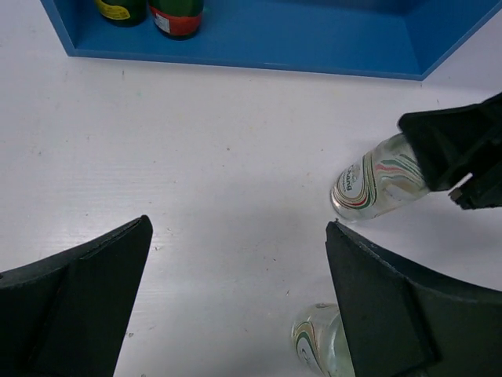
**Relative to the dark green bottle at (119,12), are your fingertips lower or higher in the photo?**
lower

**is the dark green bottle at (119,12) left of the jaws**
yes

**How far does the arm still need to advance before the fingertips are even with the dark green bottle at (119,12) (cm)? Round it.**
31 cm

